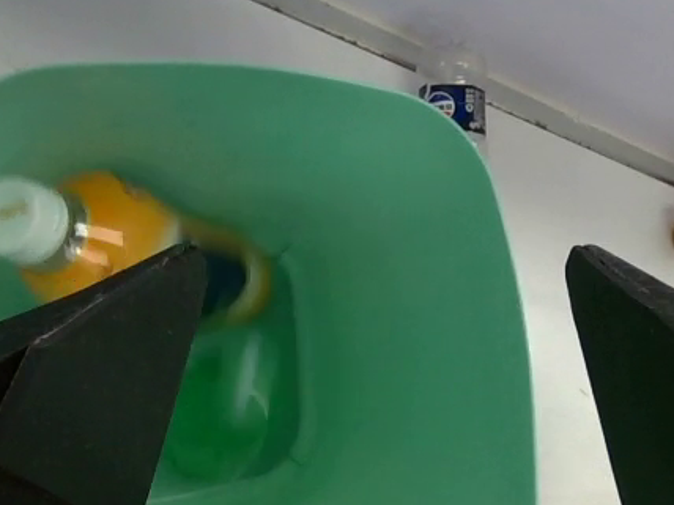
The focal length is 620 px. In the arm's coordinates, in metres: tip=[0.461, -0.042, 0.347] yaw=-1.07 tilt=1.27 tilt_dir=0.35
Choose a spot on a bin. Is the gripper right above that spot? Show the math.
Bin: at (419, 431)
Where the gripper would land: (195, 358)
Offset right in the image ≈ 0.079 m
Offset up in the image ≈ -0.045 m
Image right, in the arm's axes = (cos(yaw), sin(yaw)) = (cos(-1.07), sin(-1.07)) = (0.480, -0.877)
Image up, in the arm's axes = (-sin(yaw), cos(yaw)) = (0.877, 0.480)
Move = offset right × image right + offset up × image up = 0.079 × (0.480, -0.877) + (-0.045) × (0.877, 0.480) = (-0.002, -0.091) m
New position = tip + move = (0.461, -0.042) + (-0.002, -0.091) = (0.459, -0.133) m
Length of the move = √((-0.002)² + (-0.091)²) = 0.091 m
Lined up (within 0.02 m)? 0.091 ≥ 0.02, so no
